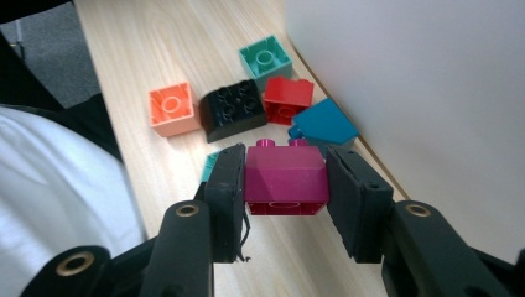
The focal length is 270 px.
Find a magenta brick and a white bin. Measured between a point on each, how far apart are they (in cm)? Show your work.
Magenta brick: at (285, 177), depth ≈ 10.1 cm
White bin: at (420, 79), depth ≈ 11.4 cm
Difference in the image plane ≈ 7.1 cm
Depth difference = 11.4 − 10.1 = 1.3 cm
Straight-line distance = √(difference in the image plane² + depth difference²) = √(7.1² + 1.3²) = 7.2 cm
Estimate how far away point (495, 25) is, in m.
0.078
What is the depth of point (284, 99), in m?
0.177
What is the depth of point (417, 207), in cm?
7.0
